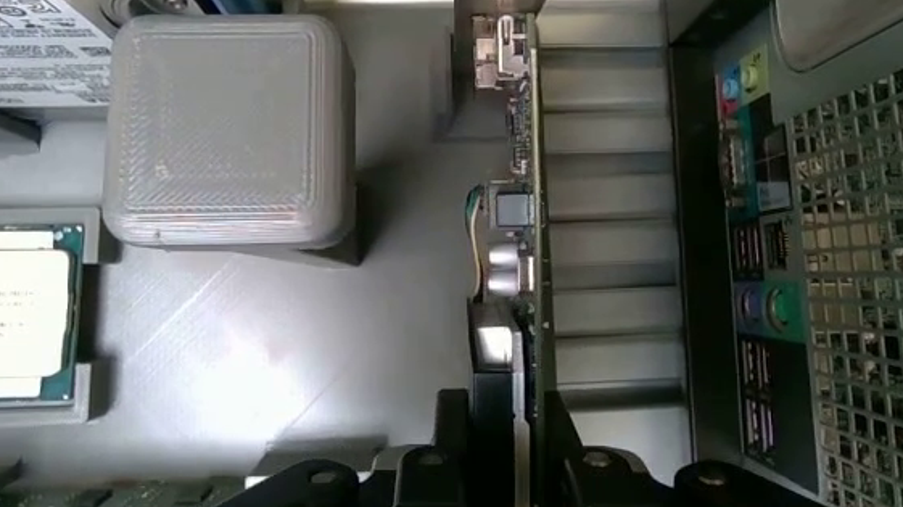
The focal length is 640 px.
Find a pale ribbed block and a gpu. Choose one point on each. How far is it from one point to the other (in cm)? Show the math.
Pale ribbed block: pixel (229, 127), depth: about 7.3 cm
Gpu: pixel (517, 216), depth: about 13.6 cm
Gap across the image: about 4.2 cm
Depth gap = 13.6 - 7.3 = 6.3 cm
Total distance = sqrt(gap across the image^2 + depth gap^2) = sqrt(4.2^2 + 6.3^2) = 7.6 cm
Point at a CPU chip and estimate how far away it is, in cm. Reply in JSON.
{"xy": [4, 313], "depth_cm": 18.7}
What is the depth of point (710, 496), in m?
0.10
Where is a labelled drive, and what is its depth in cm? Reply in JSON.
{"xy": [20, 24], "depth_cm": 13.0}
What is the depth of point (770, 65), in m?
0.18
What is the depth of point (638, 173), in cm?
22.4
